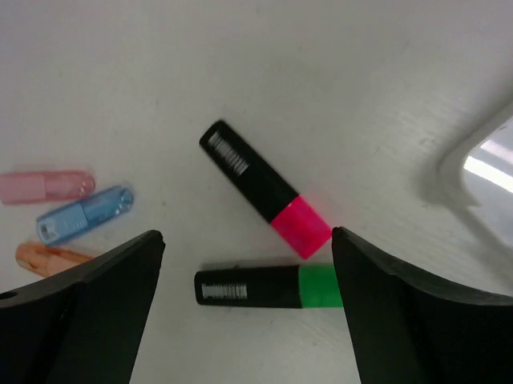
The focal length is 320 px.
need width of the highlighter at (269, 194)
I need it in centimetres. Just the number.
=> 2.5
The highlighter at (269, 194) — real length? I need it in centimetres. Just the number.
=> 10.5
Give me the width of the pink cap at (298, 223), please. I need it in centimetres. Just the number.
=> 3.2
